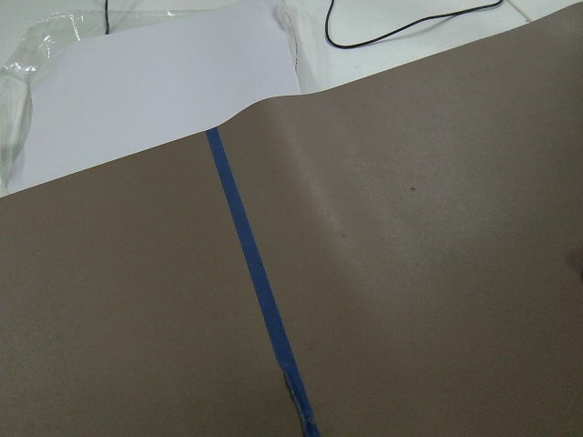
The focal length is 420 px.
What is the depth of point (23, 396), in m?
0.255
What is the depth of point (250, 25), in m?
0.554
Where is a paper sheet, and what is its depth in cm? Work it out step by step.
Pixel: (130, 91)
Edge pixels: (32, 121), (285, 39)
Size in the image = sqrt((285 - 32)^2 + (121 - 39)^2) = 266 px
Actual size ≈ 32.7 cm
Depth = focal length * actual size / size in the image = 420 * 32.7 / 266 = 51.6 cm
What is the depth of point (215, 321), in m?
0.265
